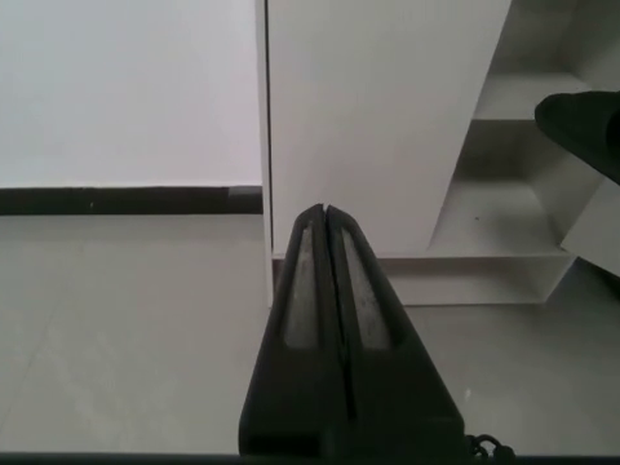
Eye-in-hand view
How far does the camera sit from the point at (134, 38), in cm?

About 61.3 cm

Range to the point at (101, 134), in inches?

About 27.7 in

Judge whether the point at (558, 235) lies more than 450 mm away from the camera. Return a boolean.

True

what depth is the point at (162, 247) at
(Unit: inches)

About 29.6 in

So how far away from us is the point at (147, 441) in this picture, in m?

About 0.523 m

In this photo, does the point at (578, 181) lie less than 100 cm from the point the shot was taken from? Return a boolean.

True

